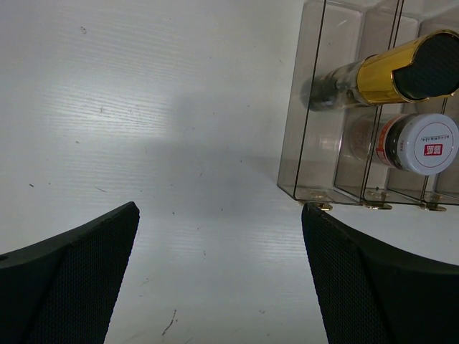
Looking at this photo, what's the depth of the white-lidded brown jar at (x=418, y=143)? Answer: 0.271 meters from the camera.
Do we move right or left to line up with the white-lidded brown jar at (x=418, y=143)? Answer: It's right for the white-lidded brown jar at (x=418, y=143).
